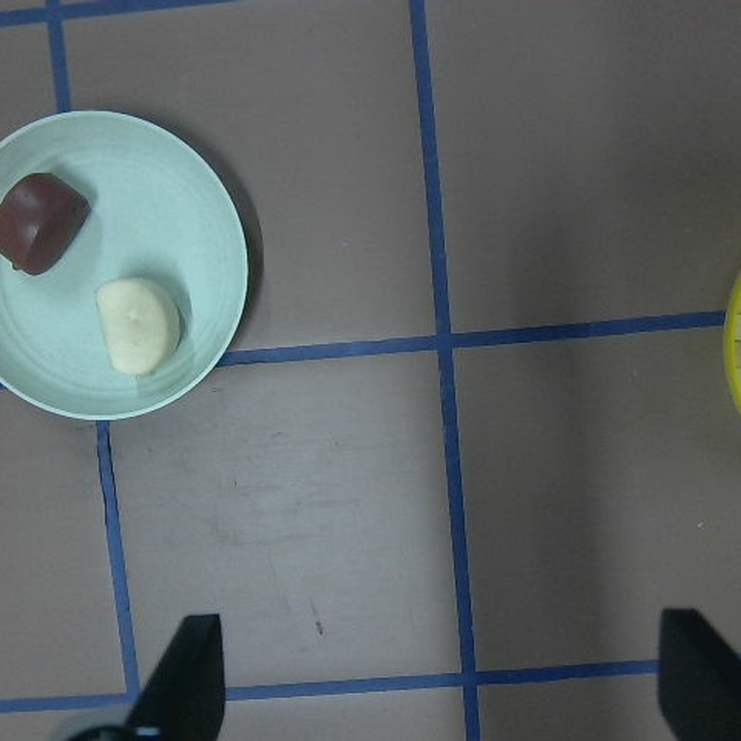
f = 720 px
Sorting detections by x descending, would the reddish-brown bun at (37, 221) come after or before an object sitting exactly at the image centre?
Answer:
after
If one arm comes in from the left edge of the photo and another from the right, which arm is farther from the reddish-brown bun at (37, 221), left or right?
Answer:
right
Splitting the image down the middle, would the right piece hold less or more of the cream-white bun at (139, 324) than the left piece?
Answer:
less
